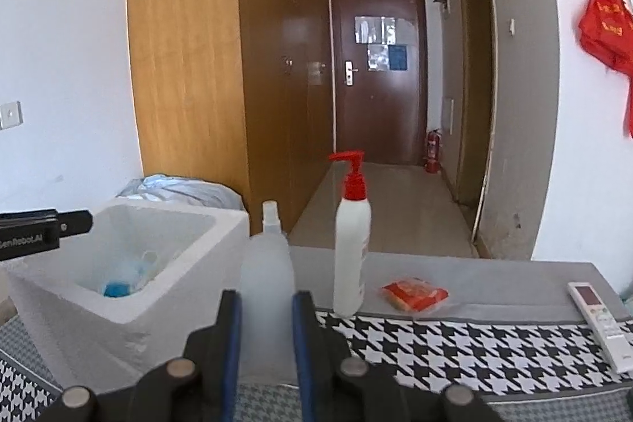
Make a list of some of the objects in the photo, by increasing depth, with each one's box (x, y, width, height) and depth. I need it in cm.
white foam box: [6, 198, 243, 194], 21.2 cm
white red pump bottle: [329, 151, 42, 166], 37.4 cm
red snack packet: [380, 278, 69, 34], 41.1 cm
red fire extinguisher: [424, 130, 17, 43], 329.8 cm

